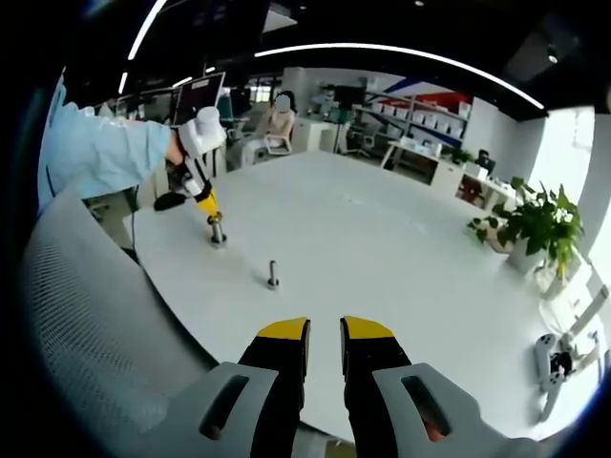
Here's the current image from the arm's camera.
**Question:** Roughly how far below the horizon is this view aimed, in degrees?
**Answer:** 34 degrees

